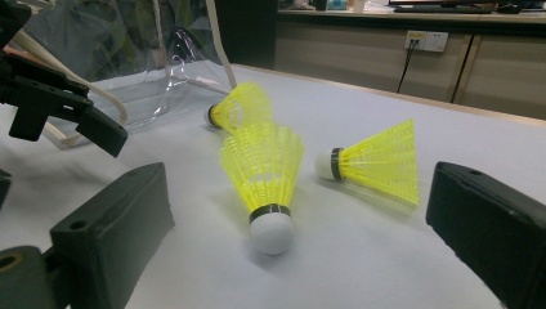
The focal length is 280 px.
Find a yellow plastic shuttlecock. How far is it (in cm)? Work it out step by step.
Pixel: (262, 151)
Endpoints: (251, 240), (265, 122)
Span in the image = sqrt((265 - 251)^2 + (240 - 122)^2) = 119 px
Physical span: about 7.9 cm
Distance = focal length * physical span / span in the image = 280 * 7.9 / 119 = 18.6 cm
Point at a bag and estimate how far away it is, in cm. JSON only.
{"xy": [135, 48], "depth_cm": 33.2}
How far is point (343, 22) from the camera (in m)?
1.405
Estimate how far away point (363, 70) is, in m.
1.442
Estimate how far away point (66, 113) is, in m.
0.214
